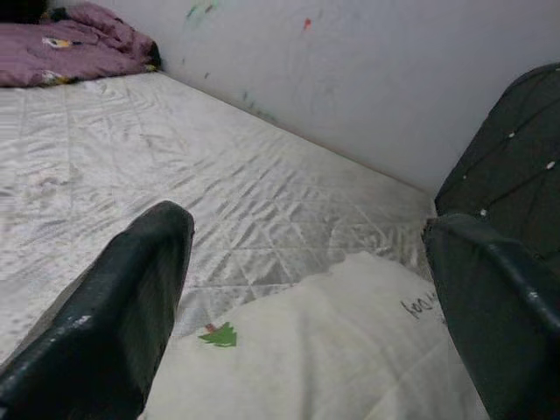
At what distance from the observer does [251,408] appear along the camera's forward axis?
1.102 feet

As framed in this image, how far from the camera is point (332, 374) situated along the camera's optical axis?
37.8 centimetres

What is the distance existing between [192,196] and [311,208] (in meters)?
0.33

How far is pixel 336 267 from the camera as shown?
65.1cm

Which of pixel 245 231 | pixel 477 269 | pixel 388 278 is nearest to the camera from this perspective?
pixel 477 269

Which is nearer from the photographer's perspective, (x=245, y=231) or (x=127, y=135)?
(x=245, y=231)

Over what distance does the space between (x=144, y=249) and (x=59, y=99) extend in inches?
47.30

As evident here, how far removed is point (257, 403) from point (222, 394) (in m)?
0.04

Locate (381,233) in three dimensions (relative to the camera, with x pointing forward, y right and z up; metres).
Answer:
(1.021, 0.291, -0.076)

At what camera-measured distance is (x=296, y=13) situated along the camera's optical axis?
1.31 meters

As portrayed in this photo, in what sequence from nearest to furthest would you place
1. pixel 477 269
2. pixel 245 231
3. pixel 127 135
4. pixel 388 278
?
pixel 477 269, pixel 388 278, pixel 245 231, pixel 127 135

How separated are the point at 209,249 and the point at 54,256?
268mm

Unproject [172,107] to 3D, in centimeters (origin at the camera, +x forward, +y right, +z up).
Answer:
(127.3, -38.6, 35.7)

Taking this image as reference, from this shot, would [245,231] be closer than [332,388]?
No

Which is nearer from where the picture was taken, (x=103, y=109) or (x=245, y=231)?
(x=245, y=231)

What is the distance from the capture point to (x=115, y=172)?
2.727 ft

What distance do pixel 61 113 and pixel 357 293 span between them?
36.81 inches

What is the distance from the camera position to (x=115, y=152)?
0.90m

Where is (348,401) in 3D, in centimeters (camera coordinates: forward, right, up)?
(35.8, 6.9, -19.6)

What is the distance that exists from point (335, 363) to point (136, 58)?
144.9cm

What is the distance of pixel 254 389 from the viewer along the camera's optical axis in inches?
13.83

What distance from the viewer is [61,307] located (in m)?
0.06

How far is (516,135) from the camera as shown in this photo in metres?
0.95
